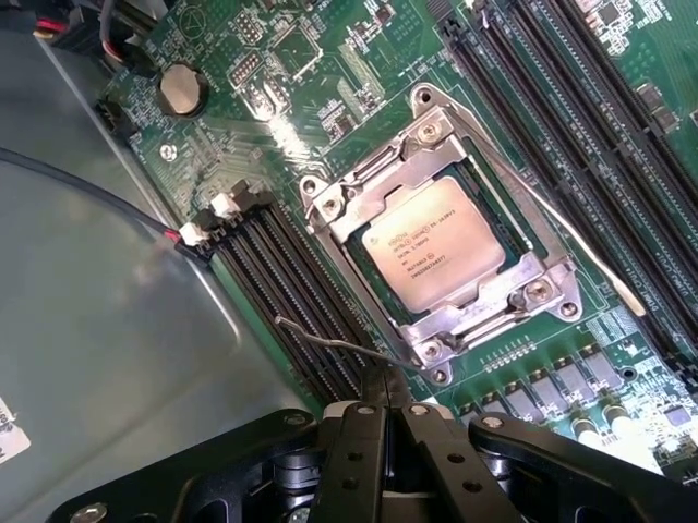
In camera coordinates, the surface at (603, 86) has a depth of 14 centimetres.
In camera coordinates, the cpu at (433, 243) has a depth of 16 centimetres.
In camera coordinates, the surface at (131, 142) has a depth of 20 centimetres.
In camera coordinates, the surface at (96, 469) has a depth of 12 centimetres.
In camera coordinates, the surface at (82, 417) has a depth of 12 centimetres.
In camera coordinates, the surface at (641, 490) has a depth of 8 centimetres.
